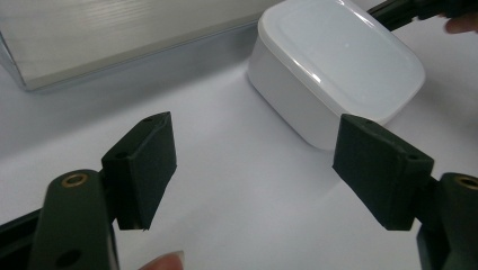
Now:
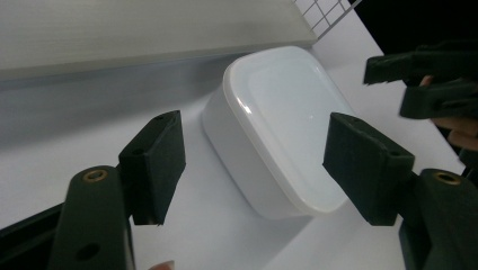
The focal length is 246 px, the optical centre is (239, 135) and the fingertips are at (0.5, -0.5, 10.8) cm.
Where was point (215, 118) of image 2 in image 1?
[260, 68]
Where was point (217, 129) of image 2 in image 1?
[262, 79]
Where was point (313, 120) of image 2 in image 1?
[351, 48]
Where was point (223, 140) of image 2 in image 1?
[270, 86]
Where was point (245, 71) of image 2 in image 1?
[276, 17]
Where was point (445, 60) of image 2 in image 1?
out of view
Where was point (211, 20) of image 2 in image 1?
out of view
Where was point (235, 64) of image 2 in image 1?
[265, 13]
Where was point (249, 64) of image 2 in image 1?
[279, 10]
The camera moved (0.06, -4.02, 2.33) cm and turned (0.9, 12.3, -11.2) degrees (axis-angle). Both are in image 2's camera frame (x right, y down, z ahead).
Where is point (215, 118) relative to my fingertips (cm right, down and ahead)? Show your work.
Match in image 1: (260, 68)
Lens distortion: small
Without the rotation = (260, 68) rotated by (-0.9, -12.3, 11.2) degrees = (220, 72)
Disparity in y = 72 - 118 = -46 px
Pixels from centre = 72 - 135 = -63 px
Depth = (focal length * move down - pixels from centre * move ahead) / disparity = (246 * (-4.02) - (-63) * 2.33) / (-46) = (-988.92 - (-146.79)) / (-46) = -842.13 / (-46) = 18.3 cm
Right of the camera = (x - centre x) * depth / focal length = (215 - 239) * 18.3 / 246 = -1.8 cm
Down from the camera = (y - centre y) * depth / focal length = (118 - 135) * 18.3 / 246 = -1.3 cm
Offset = (right, down, depth) - fingertips = (-1.8, -1.3, 18.3) - (0.5, -0.5, 10.8) = (-2.3, -0.8, 7.5) cm
Between the fingers? no
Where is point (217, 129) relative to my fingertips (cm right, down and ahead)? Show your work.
Match in image 1: (262, 79)
Lens distortion: small
Without the rotation = (262, 79) rotated by (-0.9, -12.3, 11.2) degrees = (219, 83)
Disparity in y = 83 - 129 = -46 px
Pixels from centre = 83 - 135 = -52 px
Depth = (focal length * move down - pixels from centre * move ahead) / disparity = (246 * (-4.02) - (-52) * 2.33) / (-46) = (-988.92 - (-121.16)) / (-46) = -867.76 / (-46) = 18.9 cm
Right of the camera = (x - centre x) * depth / focal length = (217 - 239) * 18.9 / 246 = -1.7 cm
Down from the camera = (y - centre y) * depth / focal length = (129 - 135) * 18.9 / 246 = -0.5 cm
Offset = (right, down, depth) - fingertips = (-1.7, -0.5, 18.9) - (0.5, -0.5, 10.8) = (-2.2, 0.0, 8.1) cm
Between the fingers? no
